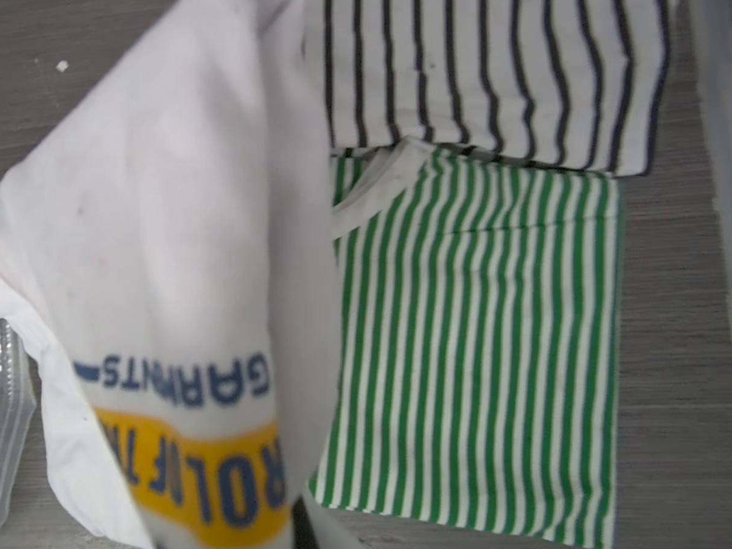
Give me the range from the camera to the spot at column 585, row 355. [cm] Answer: 26.8 cm
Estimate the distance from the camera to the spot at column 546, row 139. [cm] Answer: 25.6 cm
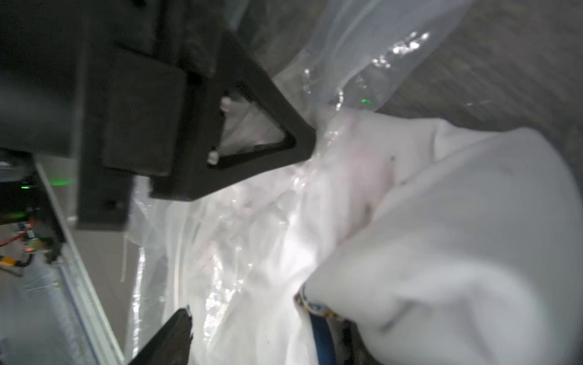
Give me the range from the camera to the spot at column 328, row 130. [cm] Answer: 14.0 cm
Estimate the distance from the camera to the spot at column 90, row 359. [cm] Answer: 30.2 cm
